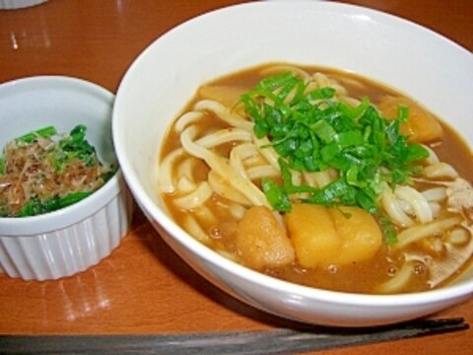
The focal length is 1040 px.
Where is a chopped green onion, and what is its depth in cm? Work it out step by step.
Pixel: (329, 144)
Opposite edges: (240, 101), (408, 177)
Span in pixels = √((408 − 240)² + (177 − 101)²) = 184 px
Actual span ≈ 9.3 cm
Distance from the camera = focal length × actual span ÷ span in pixels = 1040 × 9.3 ÷ 184 = 52.6 cm
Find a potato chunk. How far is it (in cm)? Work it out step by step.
Pixel: (332, 235)
Opposite edges: (289, 231), (381, 240)
Span in pixels = √((381 − 289)² + (240 − 231)²) = 92 px
Actual span ≈ 4.4 cm
Distance from the camera = focal length × actual span ÷ span in pixels = 1040 × 4.4 ÷ 92 = 49.7 cm
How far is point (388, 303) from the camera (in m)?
0.427
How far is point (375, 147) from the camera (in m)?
0.513
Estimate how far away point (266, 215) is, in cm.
48.7
